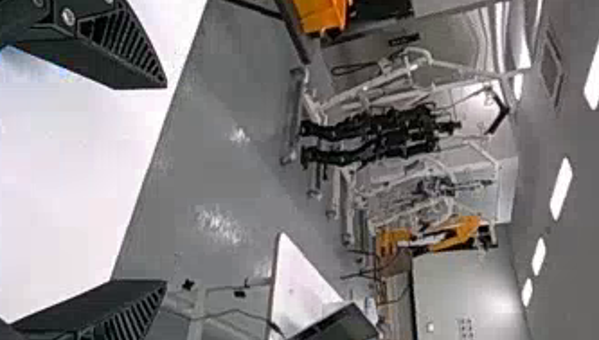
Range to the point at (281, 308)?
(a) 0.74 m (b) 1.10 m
b
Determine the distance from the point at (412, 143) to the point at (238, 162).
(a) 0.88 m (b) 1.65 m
b
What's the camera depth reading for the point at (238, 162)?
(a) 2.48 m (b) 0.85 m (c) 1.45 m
a
